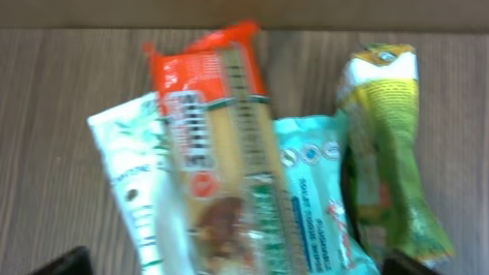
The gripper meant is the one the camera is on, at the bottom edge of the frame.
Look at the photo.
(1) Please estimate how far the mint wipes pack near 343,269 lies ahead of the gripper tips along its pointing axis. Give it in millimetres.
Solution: The mint wipes pack near 343,269: 102mm.
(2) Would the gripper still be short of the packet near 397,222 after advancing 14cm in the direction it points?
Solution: No.
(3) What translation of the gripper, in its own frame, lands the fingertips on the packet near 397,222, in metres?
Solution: Move the gripper 0.092m right, 0.049m down and 0.083m forward.
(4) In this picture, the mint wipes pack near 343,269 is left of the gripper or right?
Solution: I'm going with right.
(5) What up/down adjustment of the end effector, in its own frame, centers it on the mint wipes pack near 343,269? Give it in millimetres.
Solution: Move 103mm down.
